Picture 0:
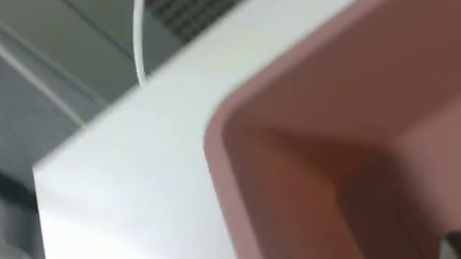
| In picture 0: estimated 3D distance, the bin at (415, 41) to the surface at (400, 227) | 10.4 cm |
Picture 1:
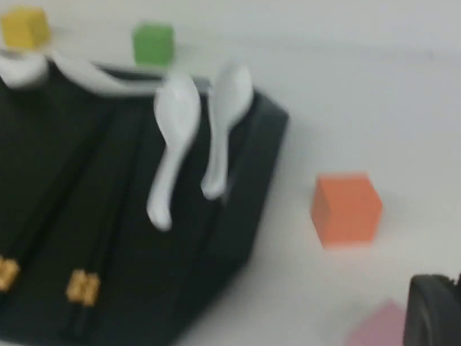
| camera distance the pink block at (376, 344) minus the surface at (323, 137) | -21.3 cm |
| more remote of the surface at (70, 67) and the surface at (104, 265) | the surface at (70, 67) |
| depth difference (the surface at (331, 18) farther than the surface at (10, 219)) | 23.7 cm |
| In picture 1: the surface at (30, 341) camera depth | 26.5 cm |
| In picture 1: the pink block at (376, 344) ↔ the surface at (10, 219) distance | 24.3 cm |
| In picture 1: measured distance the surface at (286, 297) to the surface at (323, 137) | 18.8 cm |
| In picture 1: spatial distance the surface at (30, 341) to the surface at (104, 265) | 6.3 cm |
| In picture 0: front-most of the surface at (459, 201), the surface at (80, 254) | the surface at (459, 201) |
